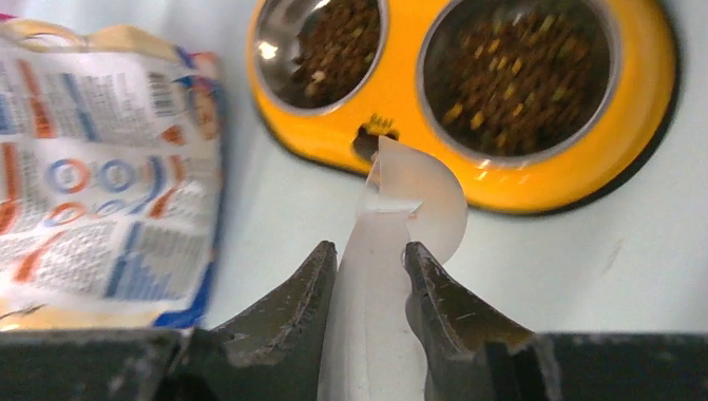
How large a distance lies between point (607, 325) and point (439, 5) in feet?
0.873

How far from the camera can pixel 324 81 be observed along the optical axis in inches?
16.41

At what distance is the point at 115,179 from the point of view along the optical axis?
351mm

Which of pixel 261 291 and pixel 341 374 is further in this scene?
pixel 261 291

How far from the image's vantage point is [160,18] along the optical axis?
0.551 m

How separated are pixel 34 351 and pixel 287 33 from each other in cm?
43.9

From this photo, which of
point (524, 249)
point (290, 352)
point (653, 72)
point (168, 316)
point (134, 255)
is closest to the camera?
point (290, 352)

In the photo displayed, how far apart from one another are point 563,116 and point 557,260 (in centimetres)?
10.7

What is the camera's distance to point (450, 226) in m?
0.183

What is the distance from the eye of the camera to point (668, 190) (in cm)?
30.3

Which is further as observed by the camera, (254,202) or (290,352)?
(254,202)

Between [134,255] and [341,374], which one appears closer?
[341,374]

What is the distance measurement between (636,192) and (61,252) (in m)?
0.440

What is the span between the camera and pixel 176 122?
40.1 centimetres

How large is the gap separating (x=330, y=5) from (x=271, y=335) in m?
0.403

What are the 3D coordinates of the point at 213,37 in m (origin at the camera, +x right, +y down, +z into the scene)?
(-0.156, -0.182, 0.509)

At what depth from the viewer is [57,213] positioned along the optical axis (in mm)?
326

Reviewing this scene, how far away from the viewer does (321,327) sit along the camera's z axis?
0.098m

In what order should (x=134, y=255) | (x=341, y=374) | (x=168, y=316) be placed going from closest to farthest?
(x=341, y=374)
(x=134, y=255)
(x=168, y=316)

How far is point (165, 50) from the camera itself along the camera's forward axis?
42.5 cm

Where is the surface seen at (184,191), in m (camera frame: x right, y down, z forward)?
(-0.150, -0.008, 0.409)

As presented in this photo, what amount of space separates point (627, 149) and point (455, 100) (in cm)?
12.8

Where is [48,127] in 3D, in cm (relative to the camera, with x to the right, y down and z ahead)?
(-20.9, -5.0, 31.7)
